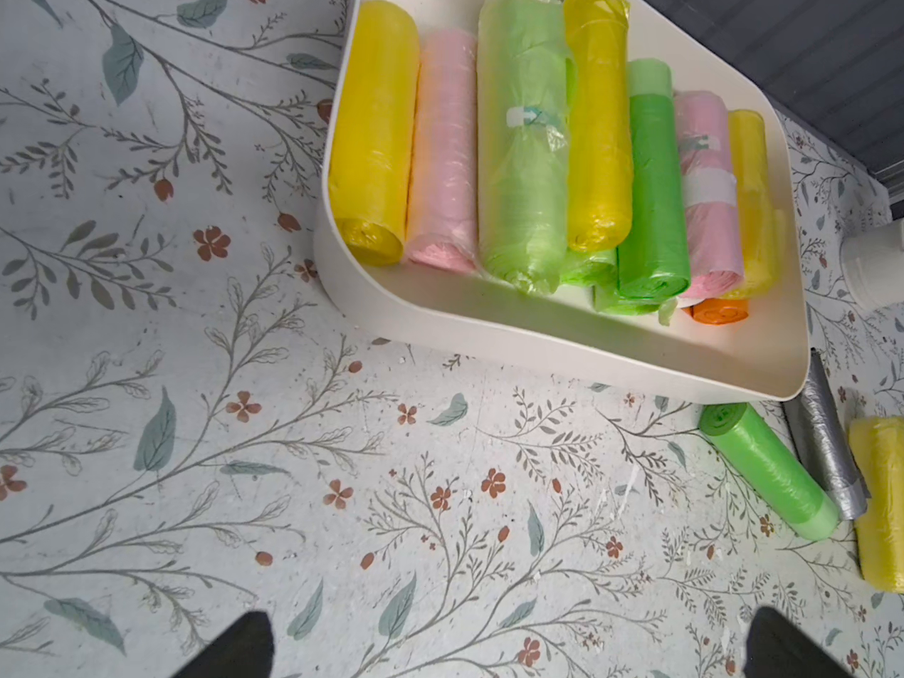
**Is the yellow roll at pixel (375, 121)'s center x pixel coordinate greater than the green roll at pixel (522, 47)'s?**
no

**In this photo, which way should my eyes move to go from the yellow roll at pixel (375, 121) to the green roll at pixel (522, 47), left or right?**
right

